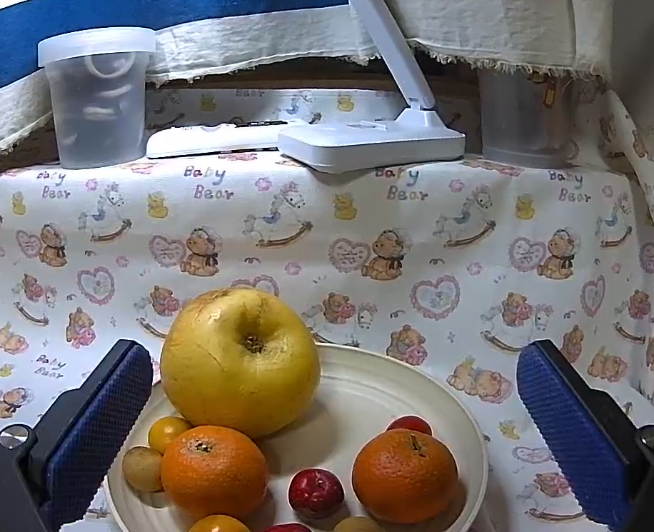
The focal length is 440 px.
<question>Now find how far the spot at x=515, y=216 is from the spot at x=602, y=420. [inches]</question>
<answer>approx. 9.8 in</answer>
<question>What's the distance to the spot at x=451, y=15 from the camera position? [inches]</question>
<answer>approx. 9.5 in</answer>
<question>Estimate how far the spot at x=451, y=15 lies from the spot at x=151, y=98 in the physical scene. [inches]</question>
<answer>approx. 11.5 in</answer>
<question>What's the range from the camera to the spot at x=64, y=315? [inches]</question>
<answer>approx. 12.8 in</answer>
